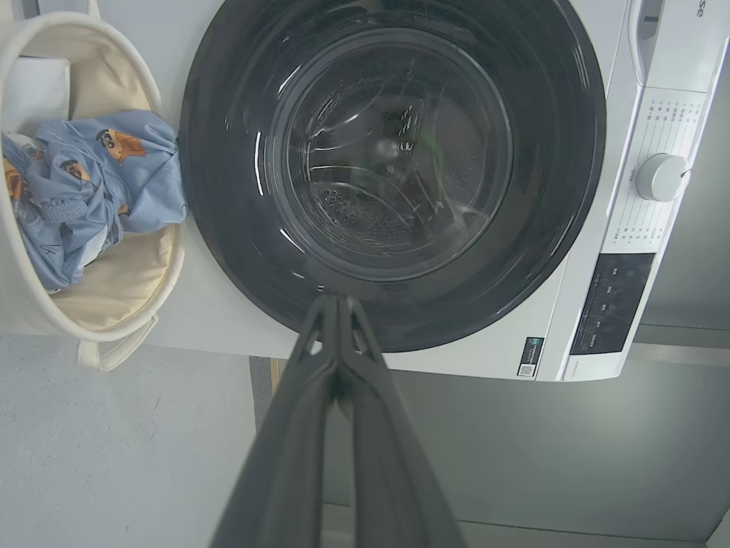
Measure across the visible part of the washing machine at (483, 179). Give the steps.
Real size ≈ 57.6 cm
Opposite edges: (180, 159), (682, 193)
Apparent size = √((682 − 180)² + (193 − 159)²) = 503 px
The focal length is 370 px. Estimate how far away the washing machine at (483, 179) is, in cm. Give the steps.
Distance from the camera = focal length × real size / apparent size = 370 × 57.6 / 503 = 42.4 cm
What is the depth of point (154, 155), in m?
0.438
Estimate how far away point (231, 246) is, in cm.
48.9
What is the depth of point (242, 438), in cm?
140.2
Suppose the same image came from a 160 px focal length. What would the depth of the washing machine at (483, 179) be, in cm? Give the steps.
Distance from the camera = focal length × real size / apparent size = 160 × 57.6 / 503 = 18.3 cm
